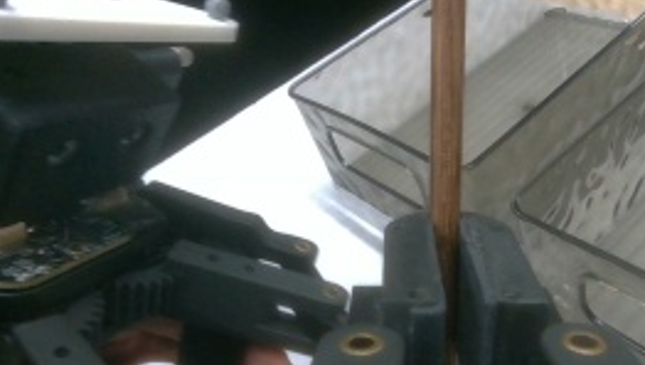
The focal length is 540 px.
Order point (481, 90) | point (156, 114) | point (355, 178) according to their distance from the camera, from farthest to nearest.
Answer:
point (481, 90)
point (355, 178)
point (156, 114)

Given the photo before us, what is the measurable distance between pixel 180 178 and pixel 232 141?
0.052 m

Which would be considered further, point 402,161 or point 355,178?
point 355,178

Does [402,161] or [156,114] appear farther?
[402,161]

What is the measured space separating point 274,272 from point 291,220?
0.220 metres

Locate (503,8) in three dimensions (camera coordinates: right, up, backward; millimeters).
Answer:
(145, 138, -421)

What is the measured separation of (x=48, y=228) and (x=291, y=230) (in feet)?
0.745

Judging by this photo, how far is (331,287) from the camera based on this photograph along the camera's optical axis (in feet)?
0.487

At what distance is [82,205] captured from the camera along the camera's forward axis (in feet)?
0.488

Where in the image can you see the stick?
(446,85)

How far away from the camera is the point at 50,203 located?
13.6 cm

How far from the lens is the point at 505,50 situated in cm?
43.1

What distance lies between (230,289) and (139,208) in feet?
0.115

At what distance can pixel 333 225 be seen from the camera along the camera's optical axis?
1.139ft

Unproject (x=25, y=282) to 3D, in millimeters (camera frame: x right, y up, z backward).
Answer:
(-61, -21, -119)

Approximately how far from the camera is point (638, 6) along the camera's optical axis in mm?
389

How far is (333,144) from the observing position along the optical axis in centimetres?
33.2

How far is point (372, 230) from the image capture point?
1.088 ft
